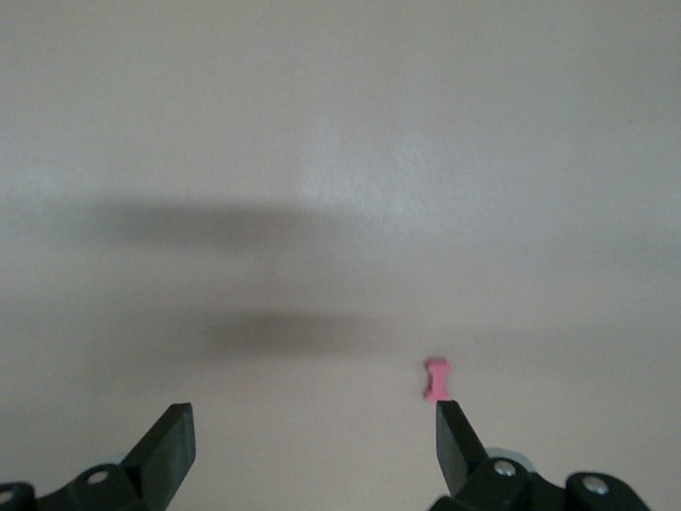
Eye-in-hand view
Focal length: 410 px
Depth of the spot at 532,33 from the viewer?
Answer: 11.3 inches
How much distance lies between the spot at 532,33 and the spot at 490,322, point to point?
Answer: 8.2 inches
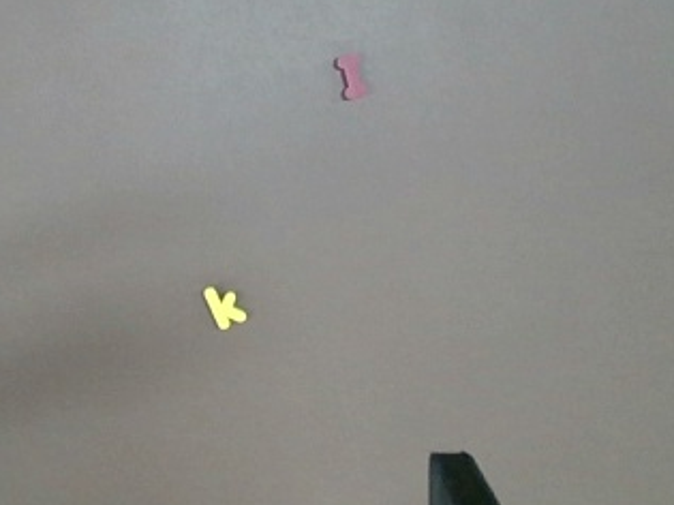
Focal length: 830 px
Depth of the spot at 375,332 from the viewer?
Answer: 25.3 inches
How much distance lies between the spot at 510,381 and the spot at 375,332, point to point?
Answer: 4.5 inches
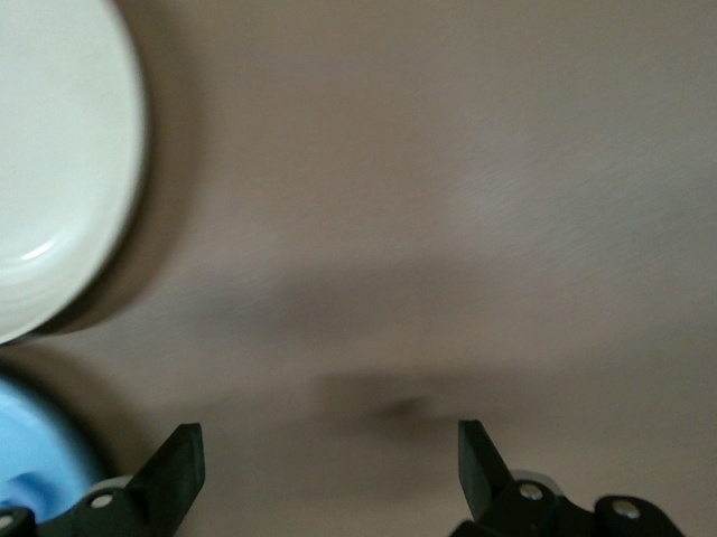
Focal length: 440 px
Depth of the spot at 354,370 from the viewer?
Answer: 7.5 inches
How much distance lies between the spot at 477,276 and the spot at 95,359, point to point?
Answer: 7.4 inches
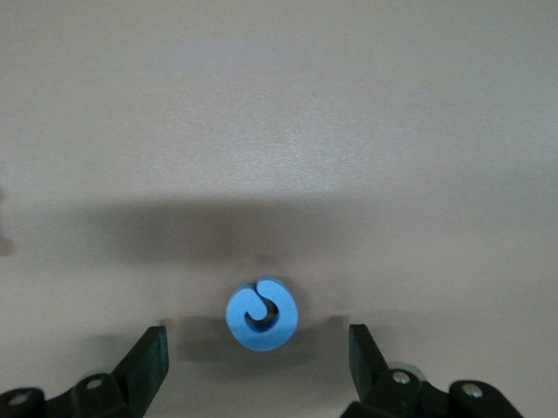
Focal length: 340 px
Depth of the spot at 139,360 from the viewer?
Answer: 4.8 inches
How much distance lies between the spot at 364,121 and the spot at 181,350, point to point?
Answer: 5.3 inches
